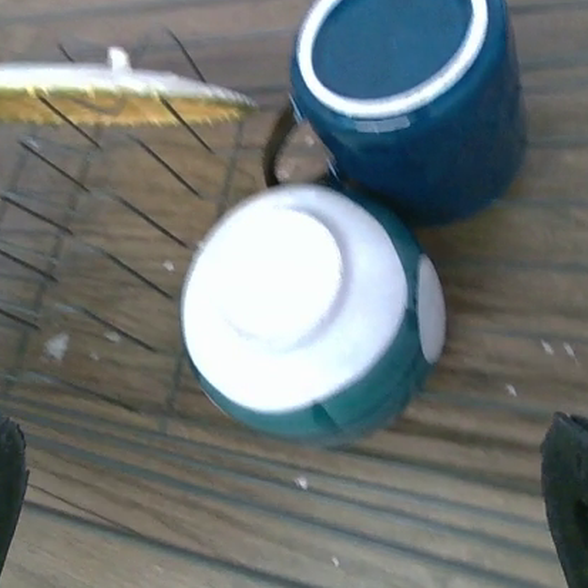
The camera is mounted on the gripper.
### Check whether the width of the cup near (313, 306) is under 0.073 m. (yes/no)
No.

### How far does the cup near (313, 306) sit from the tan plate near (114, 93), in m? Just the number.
0.112

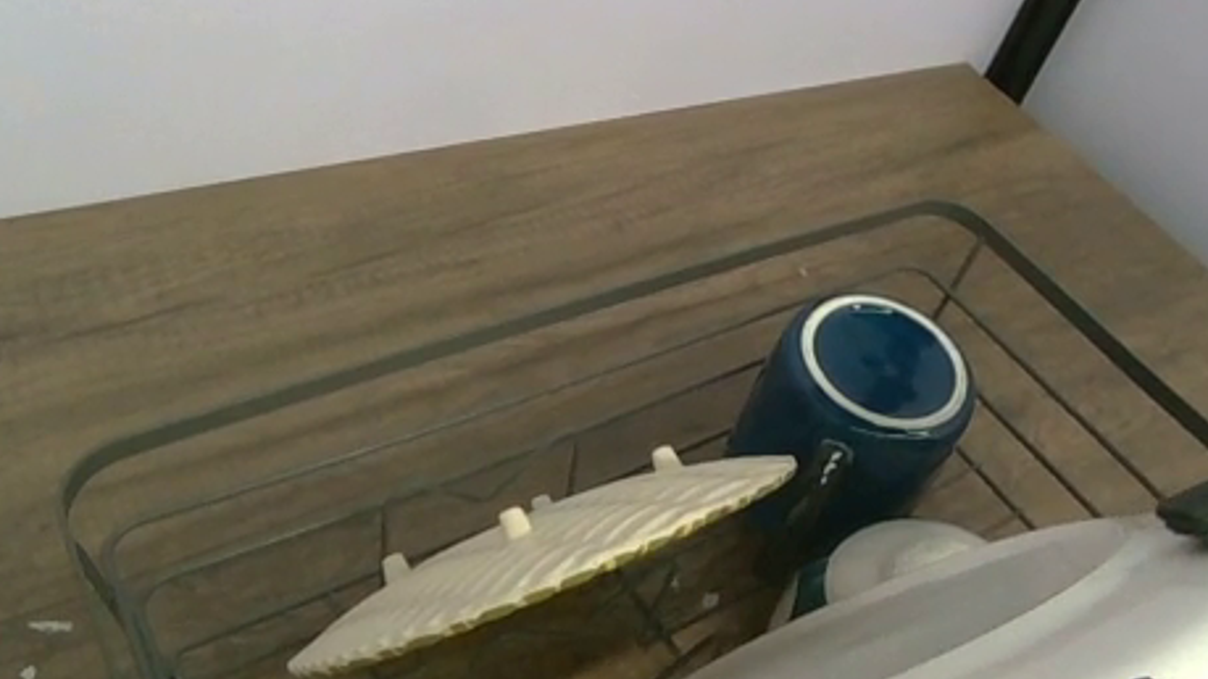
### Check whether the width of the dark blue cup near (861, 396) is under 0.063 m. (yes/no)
No.

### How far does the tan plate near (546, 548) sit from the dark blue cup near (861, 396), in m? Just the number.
0.170

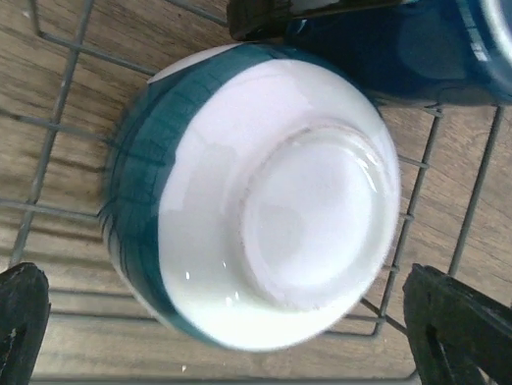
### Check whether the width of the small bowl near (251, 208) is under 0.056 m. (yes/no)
No.

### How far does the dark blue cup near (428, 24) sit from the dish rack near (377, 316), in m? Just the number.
0.207

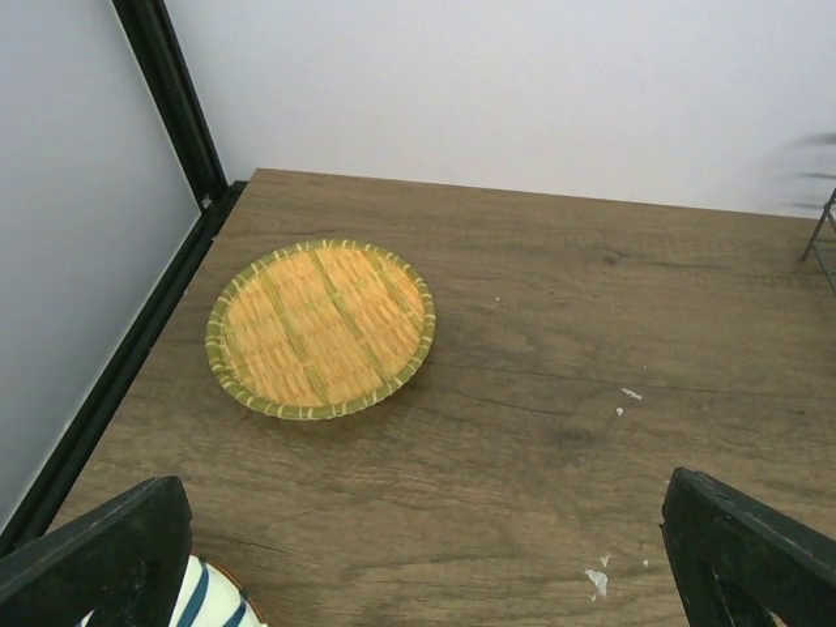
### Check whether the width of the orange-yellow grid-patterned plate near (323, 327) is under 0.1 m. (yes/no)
No.

